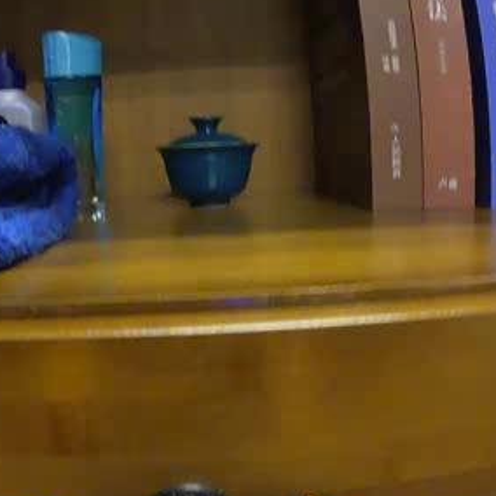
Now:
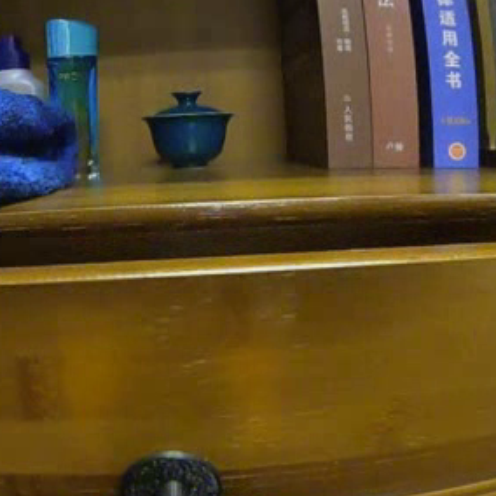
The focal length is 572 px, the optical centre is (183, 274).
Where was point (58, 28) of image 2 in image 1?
[57, 43]
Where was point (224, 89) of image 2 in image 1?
[248, 113]
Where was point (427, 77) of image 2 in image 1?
[484, 103]
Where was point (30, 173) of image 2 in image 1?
[13, 233]
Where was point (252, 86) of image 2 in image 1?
[279, 109]
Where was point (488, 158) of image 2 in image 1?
out of view
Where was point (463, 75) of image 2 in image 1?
out of view
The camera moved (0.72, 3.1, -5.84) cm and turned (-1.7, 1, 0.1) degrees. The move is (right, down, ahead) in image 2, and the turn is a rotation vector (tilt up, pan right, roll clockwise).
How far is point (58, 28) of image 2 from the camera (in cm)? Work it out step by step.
Match in image 1: (57, 43)
Lens distortion: too large to triangulate
Depth ≈ 37.7 cm
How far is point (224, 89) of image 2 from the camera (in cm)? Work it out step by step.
Match in image 1: (248, 113)
Lens distortion: too large to triangulate
Depth ≈ 52.1 cm
